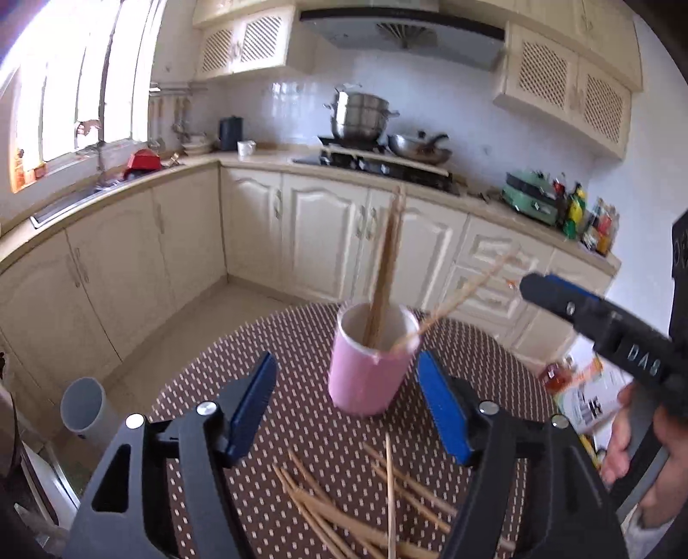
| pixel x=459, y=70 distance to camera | 43 inches |
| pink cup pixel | x=370, y=370 |
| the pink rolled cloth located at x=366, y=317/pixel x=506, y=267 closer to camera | not in view |
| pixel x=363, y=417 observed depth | 12 inches |
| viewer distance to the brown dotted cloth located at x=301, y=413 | 11 inches |
